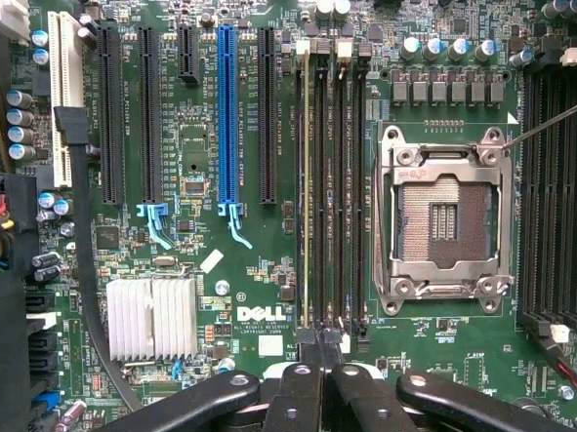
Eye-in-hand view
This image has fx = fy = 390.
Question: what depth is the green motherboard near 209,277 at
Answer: Roughly 21.0 cm.

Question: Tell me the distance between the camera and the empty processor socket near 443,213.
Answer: Roughly 20.8 cm.

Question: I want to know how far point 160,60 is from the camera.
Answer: Roughly 20.6 cm.

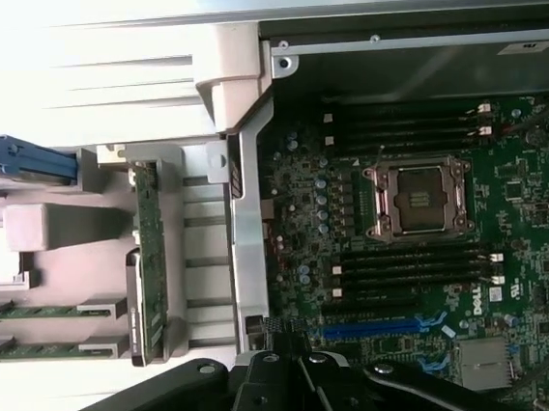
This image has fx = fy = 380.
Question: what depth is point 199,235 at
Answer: Roughly 36.9 cm.

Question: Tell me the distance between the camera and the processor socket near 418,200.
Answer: Roughly 35.6 cm.

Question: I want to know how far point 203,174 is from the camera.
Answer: Roughly 37.0 cm.

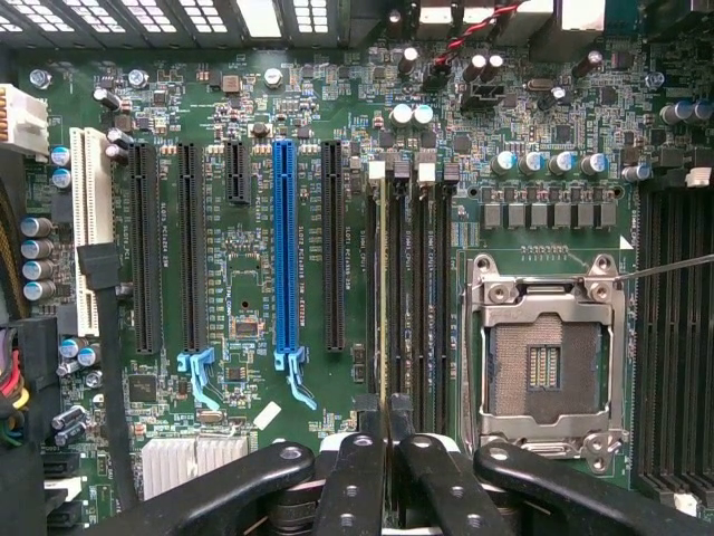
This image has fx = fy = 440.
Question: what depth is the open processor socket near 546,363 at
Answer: Roughly 20.0 cm.

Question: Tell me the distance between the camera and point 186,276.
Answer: Roughly 19.3 cm.

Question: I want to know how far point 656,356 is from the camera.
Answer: Roughly 20.3 cm.

